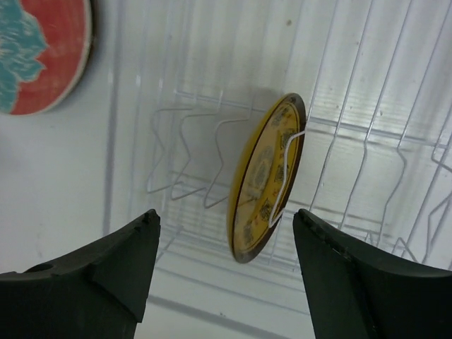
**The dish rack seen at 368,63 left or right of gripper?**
Right.

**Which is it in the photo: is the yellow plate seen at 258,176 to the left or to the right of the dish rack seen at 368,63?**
Left.

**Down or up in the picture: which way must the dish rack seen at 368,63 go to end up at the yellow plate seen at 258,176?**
Down.

